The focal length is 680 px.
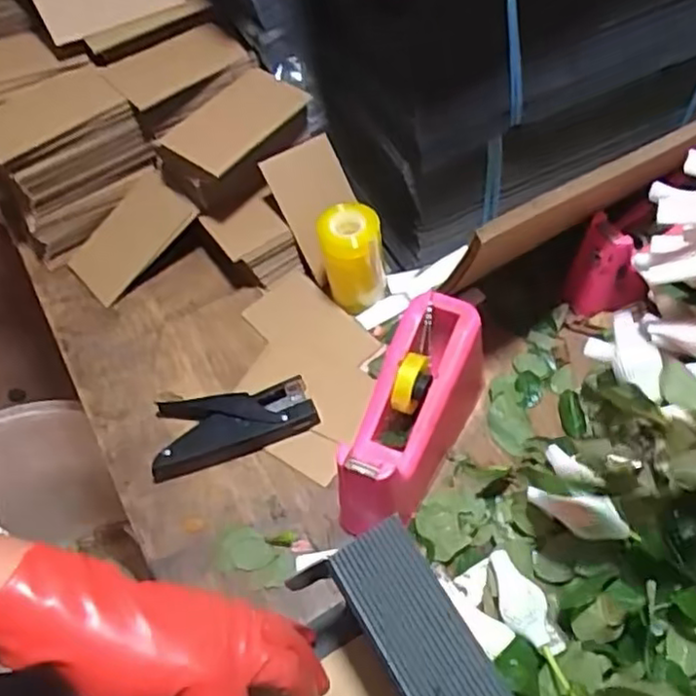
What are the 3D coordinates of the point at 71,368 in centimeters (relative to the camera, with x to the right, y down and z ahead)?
(-28.7, 2.5, 76.0)

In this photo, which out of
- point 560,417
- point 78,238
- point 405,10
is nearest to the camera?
point 405,10

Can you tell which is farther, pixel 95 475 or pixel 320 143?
pixel 95 475

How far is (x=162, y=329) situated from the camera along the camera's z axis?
0.76 meters

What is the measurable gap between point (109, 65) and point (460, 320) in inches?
19.95

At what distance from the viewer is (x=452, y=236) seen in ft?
2.43

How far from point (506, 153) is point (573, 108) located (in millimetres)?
78

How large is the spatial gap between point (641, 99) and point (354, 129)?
0.33 meters

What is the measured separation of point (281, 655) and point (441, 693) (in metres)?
0.11

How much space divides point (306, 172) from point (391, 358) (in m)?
0.29

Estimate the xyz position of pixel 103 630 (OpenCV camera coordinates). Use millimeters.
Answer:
(-135, 159, 390)

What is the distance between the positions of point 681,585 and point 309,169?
56.2cm

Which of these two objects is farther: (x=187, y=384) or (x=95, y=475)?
(x=95, y=475)

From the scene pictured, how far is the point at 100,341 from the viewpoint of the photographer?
0.77 metres

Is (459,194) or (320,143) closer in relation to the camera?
(459,194)

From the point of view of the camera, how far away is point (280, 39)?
787mm

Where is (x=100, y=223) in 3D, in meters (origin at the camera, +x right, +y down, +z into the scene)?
(-0.278, -0.140, 0.836)

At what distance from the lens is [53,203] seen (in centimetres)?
79.6

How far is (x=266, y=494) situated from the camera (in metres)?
0.64

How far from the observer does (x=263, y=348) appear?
0.73 meters

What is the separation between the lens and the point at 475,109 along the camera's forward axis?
2.021ft

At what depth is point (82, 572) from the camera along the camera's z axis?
411 mm

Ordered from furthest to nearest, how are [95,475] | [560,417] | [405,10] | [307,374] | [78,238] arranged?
1. [95,475]
2. [78,238]
3. [307,374]
4. [560,417]
5. [405,10]
